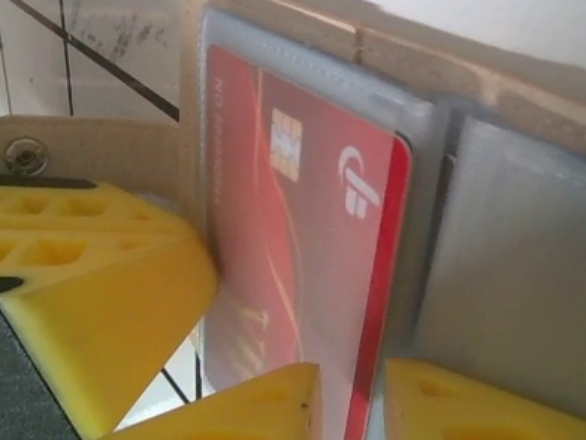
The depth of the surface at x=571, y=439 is 2.6 inches.
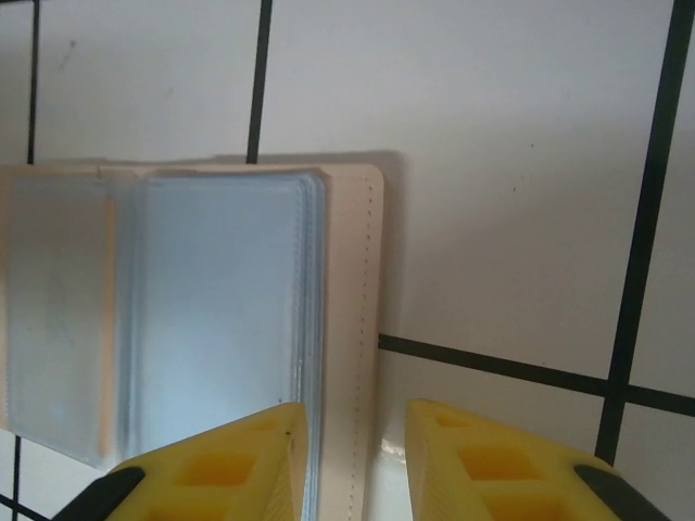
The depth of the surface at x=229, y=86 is 5.0 inches.
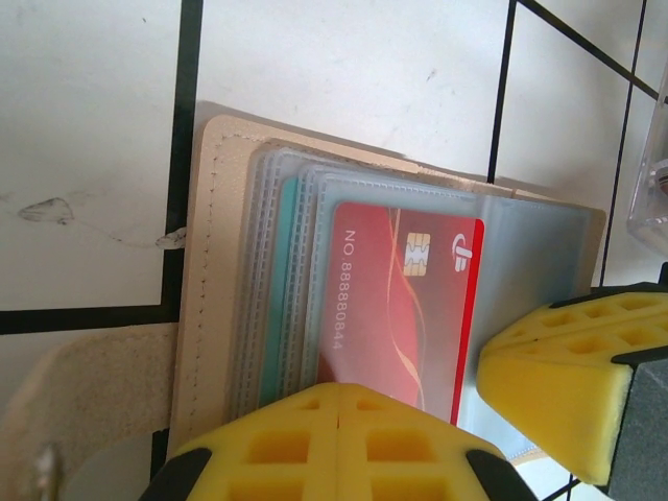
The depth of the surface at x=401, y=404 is 3.1 inches.
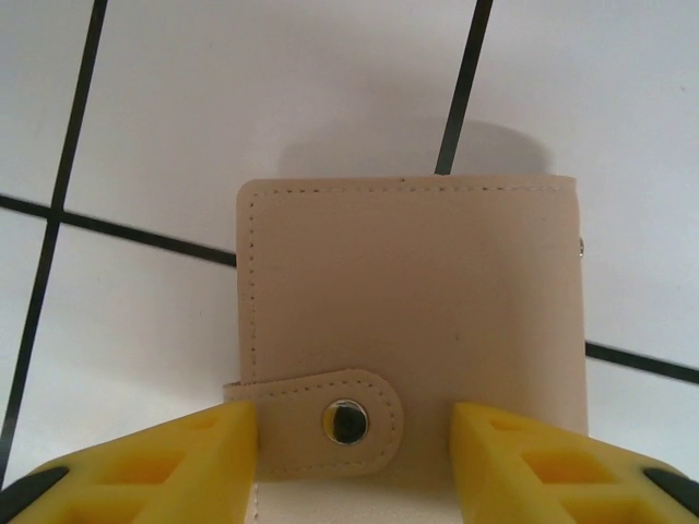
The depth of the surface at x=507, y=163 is 4.2 inches.
